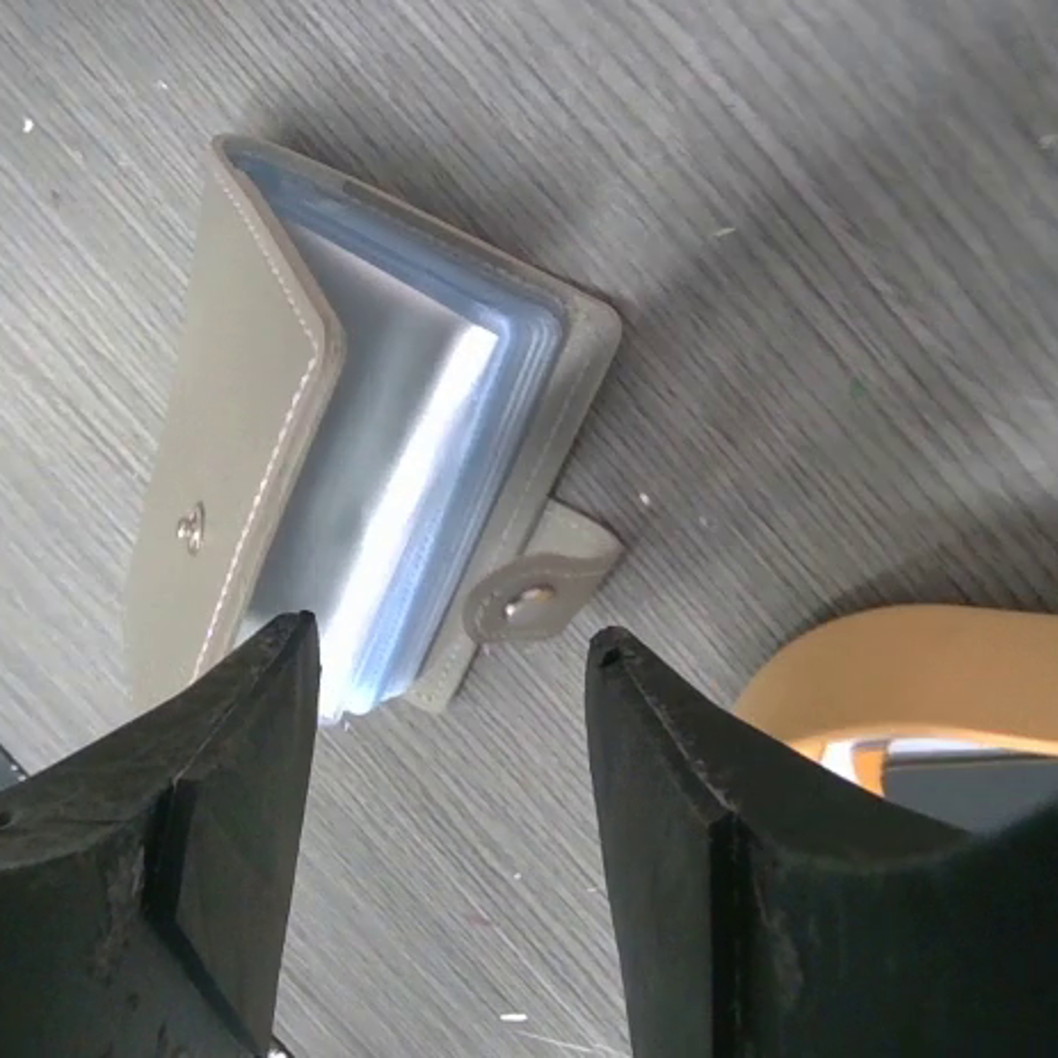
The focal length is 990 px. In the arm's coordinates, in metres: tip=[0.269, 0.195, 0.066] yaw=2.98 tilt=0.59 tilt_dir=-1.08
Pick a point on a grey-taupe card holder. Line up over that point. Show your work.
Grey-taupe card holder: pixel (396, 359)
Where the gripper would land: (554, 510)
Offset right in the picture ≈ -0.021 m
Offset up in the picture ≈ 0.034 m
Picture right, in the arm's axes = (cos(yaw), sin(yaw)) = (cos(2.98), sin(2.98)) = (-0.987, 0.161)
Picture up, in the arm's axes = (-sin(yaw), cos(yaw)) = (-0.161, -0.987)
Move = offset right × picture right + offset up × picture up = -0.021 × (-0.987, 0.161) + 0.034 × (-0.161, -0.987) = (0.015, -0.037) m
New position = tip + move = (0.269, 0.195) + (0.015, -0.037) = (0.284, 0.158) m
Distance to move = √(0.015² + (-0.037)²) = 0.040 m
Lined up before the move (within 0.02 m)? 0.040 ≥ 0.02, so no
